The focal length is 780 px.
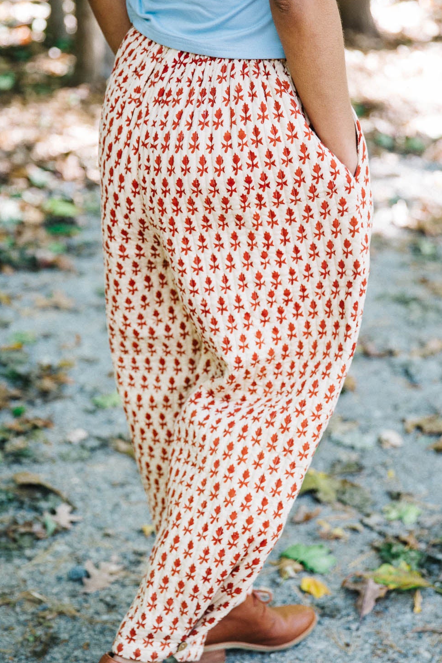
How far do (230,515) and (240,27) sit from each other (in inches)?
36.7

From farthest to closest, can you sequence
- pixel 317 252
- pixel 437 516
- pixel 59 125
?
1. pixel 59 125
2. pixel 437 516
3. pixel 317 252

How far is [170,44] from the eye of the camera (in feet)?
4.91

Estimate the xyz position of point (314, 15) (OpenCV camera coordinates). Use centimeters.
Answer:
(16, -53, 133)

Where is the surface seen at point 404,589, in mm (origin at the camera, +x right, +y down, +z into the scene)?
(531, 747, 2230)

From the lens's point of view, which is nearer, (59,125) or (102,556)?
(102,556)

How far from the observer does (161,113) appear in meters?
1.48

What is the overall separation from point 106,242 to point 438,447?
1.62 metres

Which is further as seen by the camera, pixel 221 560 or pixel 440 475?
pixel 440 475

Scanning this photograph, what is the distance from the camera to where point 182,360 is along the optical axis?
1.74 meters

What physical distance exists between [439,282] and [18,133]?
117 inches

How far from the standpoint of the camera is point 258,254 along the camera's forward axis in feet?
4.97

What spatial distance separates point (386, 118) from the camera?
18.6 ft

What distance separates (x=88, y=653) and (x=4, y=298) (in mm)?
2114

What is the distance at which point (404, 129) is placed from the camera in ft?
18.2

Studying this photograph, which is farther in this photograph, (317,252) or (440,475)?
(440,475)

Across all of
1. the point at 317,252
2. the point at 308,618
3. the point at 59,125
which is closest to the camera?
the point at 317,252

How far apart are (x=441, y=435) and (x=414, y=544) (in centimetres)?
63

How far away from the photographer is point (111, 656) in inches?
63.6

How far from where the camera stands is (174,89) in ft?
4.85

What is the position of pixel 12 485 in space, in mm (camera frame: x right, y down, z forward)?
(-696, 515, 2635)

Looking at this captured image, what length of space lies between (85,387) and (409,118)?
3645 millimetres

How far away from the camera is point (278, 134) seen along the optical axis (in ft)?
4.67
